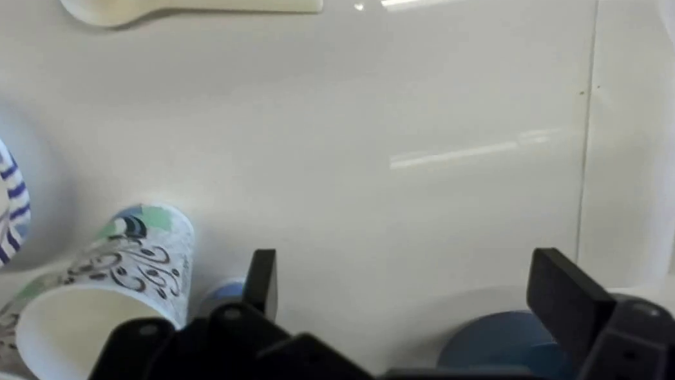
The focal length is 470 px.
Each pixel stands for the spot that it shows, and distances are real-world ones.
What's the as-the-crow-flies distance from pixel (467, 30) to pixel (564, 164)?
Best guess: 13.0cm.
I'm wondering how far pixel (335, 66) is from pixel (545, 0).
About 13.6cm, straight-line.
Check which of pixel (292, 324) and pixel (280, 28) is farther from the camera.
It would be pixel (292, 324).
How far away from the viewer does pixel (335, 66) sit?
30.7cm from the camera.
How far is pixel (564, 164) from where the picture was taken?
Estimated at 35.9cm.
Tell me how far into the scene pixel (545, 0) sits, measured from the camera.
Close to 30.3cm.
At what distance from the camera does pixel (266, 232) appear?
Pixel (266, 232) sits about 36.0cm away.
